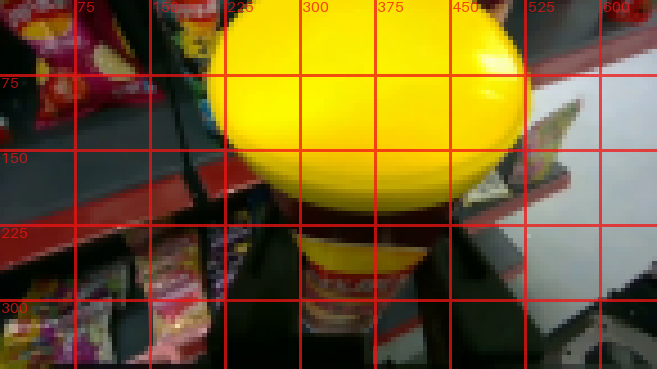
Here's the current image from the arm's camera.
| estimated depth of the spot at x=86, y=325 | 0.637m |
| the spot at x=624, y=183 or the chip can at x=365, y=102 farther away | The spot at x=624, y=183 |
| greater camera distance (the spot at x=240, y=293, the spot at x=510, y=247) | The spot at x=510, y=247 |
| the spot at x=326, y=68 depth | 0.057m |
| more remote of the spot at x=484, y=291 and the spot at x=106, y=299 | The spot at x=106, y=299 |
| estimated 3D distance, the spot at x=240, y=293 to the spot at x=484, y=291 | 0.053m |
